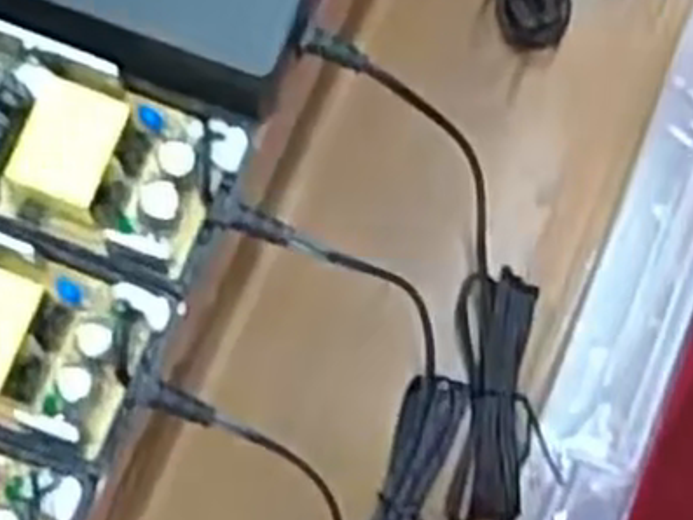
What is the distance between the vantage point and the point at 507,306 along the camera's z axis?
368 millimetres

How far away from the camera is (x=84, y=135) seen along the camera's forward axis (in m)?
0.32

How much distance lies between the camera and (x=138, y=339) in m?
0.33

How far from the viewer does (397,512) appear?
0.35 metres

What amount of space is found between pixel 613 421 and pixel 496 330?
0.04 metres

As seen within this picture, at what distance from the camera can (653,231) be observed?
0.38m

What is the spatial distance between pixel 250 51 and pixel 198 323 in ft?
0.27

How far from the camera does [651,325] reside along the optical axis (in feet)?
1.22

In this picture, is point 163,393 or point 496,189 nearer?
point 163,393

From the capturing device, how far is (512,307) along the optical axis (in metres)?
0.37

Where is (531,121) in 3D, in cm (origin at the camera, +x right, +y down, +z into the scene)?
(6.0, -4.5, 40.0)

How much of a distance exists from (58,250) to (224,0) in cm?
7.7

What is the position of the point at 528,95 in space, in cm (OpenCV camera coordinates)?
(5.9, -5.4, 40.3)

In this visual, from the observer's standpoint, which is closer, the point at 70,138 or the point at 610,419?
the point at 70,138

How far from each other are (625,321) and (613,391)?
0.071 feet

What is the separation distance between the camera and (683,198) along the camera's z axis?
1.243 feet

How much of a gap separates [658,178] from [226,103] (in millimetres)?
136

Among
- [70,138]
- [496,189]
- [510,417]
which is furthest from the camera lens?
[496,189]

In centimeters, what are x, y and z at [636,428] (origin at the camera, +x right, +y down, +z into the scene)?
(8.6, 5.0, 36.3)

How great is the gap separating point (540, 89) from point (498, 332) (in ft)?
0.29

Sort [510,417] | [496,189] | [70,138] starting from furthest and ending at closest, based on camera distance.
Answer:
[496,189] > [510,417] > [70,138]

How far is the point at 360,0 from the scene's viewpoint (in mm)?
397
